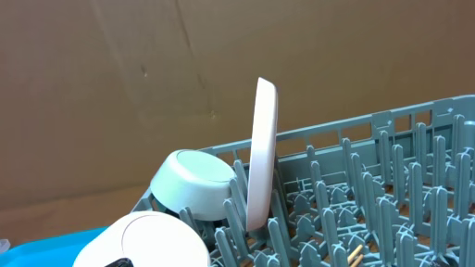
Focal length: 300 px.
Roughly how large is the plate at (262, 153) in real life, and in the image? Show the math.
Physical size: about 15.9 cm
Opposite edges: (256, 229), (268, 81)
Size in the image = sqrt((268 - 256)^2 + (229 - 81)^2) = 148 px
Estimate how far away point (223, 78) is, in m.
0.57
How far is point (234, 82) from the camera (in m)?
0.57
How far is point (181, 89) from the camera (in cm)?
58.0
